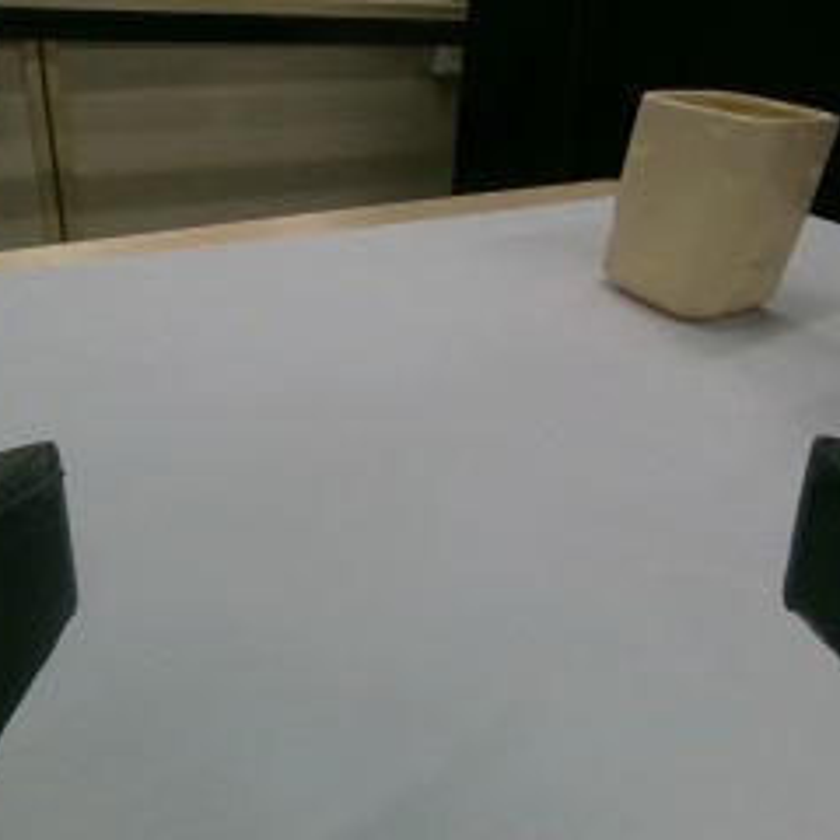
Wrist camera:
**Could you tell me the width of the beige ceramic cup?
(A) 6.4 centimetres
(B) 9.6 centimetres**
B

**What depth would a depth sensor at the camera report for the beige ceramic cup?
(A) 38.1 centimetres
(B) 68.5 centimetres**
A

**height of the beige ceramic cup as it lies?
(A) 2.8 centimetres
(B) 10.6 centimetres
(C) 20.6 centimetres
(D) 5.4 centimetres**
B

